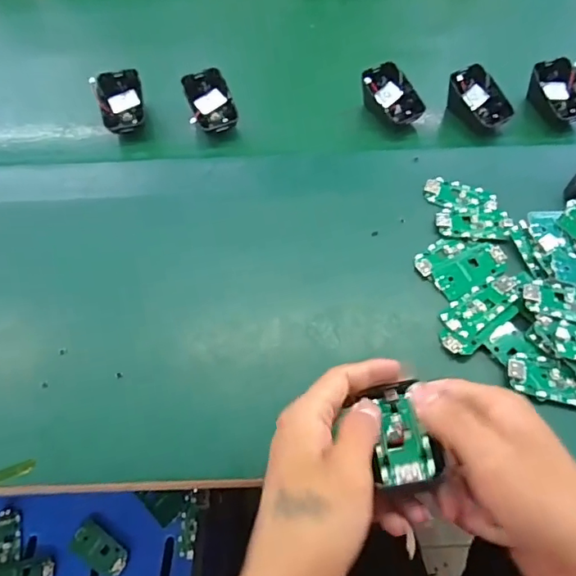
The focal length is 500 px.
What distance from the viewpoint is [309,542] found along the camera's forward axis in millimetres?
236

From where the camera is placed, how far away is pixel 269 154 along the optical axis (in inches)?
20.03

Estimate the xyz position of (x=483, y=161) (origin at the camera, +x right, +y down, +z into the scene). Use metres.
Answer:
(0.190, -0.123, 0.466)

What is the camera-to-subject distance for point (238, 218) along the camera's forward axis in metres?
0.460

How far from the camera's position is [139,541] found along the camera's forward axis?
535 mm

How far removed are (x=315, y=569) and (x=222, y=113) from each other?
425 mm

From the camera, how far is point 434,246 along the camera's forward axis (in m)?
0.419

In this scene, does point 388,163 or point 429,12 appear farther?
point 429,12

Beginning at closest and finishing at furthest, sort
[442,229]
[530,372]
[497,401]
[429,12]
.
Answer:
[497,401], [530,372], [442,229], [429,12]

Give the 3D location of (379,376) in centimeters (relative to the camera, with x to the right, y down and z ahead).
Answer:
(5.7, 5.4, 30.9)

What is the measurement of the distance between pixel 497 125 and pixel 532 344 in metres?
0.245

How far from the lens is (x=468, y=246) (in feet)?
1.362

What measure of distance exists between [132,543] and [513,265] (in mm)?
462

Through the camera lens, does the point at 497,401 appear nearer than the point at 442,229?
Yes

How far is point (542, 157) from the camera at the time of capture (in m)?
0.455

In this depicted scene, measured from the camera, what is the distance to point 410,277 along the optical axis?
408 mm

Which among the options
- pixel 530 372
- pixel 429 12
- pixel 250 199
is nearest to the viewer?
pixel 530 372

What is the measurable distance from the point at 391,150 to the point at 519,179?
4.88 inches

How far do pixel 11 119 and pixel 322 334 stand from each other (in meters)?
0.445

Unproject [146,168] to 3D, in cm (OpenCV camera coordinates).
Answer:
(-14.0, -12.0, 50.2)

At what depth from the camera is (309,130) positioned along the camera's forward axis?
1.709 ft

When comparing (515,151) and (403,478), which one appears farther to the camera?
(515,151)

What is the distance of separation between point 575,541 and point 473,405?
0.076m
